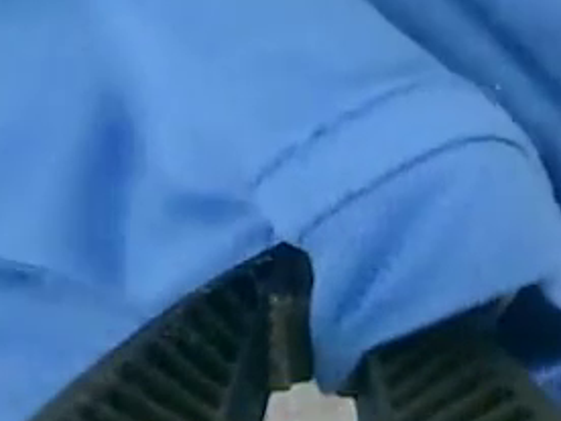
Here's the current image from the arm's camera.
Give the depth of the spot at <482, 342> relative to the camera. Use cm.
11.3 cm
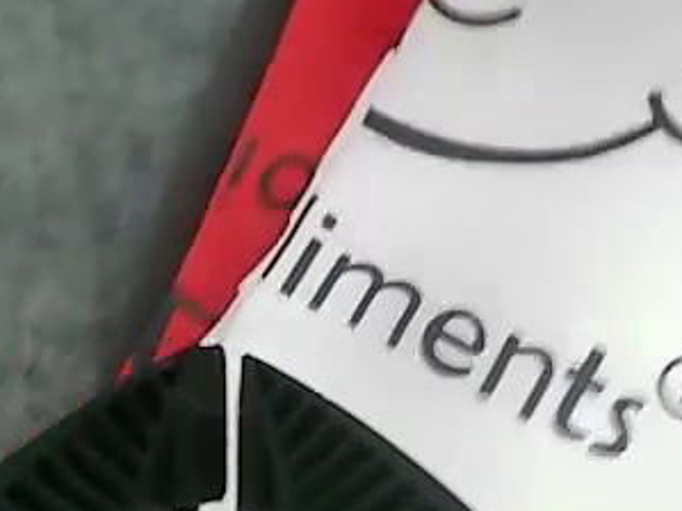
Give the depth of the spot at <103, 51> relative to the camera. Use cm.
21.6 cm
